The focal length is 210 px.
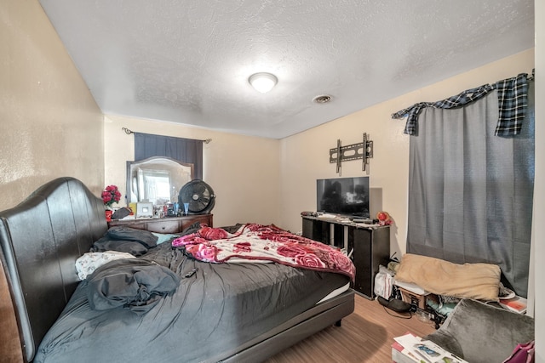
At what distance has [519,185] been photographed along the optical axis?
1704 millimetres

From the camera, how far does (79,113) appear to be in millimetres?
2049

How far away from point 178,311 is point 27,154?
1.24m

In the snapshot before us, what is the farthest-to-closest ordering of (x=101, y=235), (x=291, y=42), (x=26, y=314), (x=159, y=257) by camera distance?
1. (x=101, y=235)
2. (x=159, y=257)
3. (x=291, y=42)
4. (x=26, y=314)

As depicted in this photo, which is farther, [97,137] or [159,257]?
[97,137]

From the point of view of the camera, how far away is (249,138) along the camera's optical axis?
443 centimetres

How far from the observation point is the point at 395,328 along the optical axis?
6.36 feet

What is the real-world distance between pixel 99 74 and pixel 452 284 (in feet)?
12.9

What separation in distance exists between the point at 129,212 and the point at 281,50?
115 inches

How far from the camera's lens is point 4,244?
0.83 metres

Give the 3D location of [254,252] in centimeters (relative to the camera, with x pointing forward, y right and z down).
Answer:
(190, -17, 66)

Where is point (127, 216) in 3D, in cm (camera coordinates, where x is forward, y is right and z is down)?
(295, -207, 50)

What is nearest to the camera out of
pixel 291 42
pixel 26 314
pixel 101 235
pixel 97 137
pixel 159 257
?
pixel 26 314

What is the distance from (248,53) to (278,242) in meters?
1.84

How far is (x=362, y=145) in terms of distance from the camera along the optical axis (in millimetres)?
3018

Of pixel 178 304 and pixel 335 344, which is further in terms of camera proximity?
pixel 335 344

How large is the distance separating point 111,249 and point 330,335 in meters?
2.10

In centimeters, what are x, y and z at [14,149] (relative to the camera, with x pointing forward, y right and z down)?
(106, -132, -17)

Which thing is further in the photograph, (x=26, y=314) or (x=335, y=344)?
(x=335, y=344)

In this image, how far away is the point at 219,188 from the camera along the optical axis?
4.04m

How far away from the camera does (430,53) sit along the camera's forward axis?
5.81ft

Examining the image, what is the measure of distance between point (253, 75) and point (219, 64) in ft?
1.13

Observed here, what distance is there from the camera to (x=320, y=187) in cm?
331
